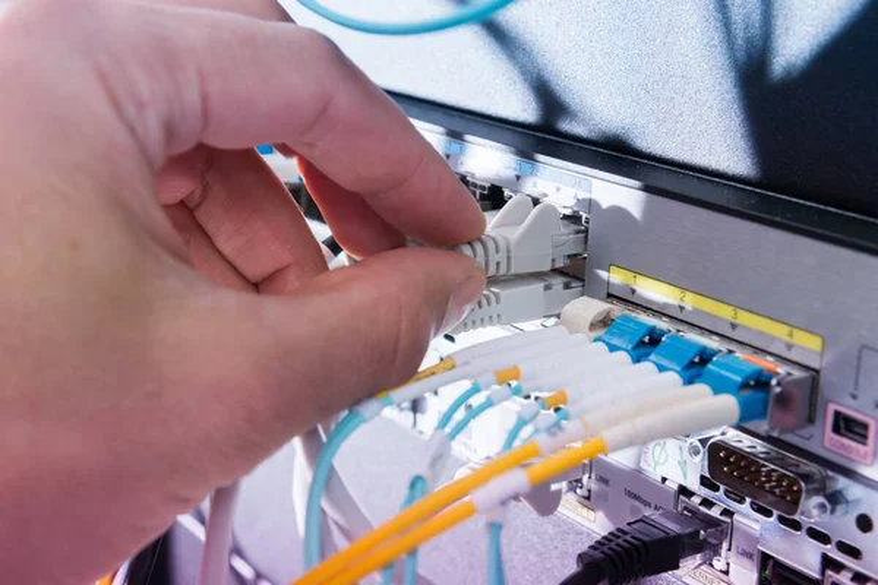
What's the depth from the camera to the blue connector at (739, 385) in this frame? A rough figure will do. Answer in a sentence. The depth is 0.32m.
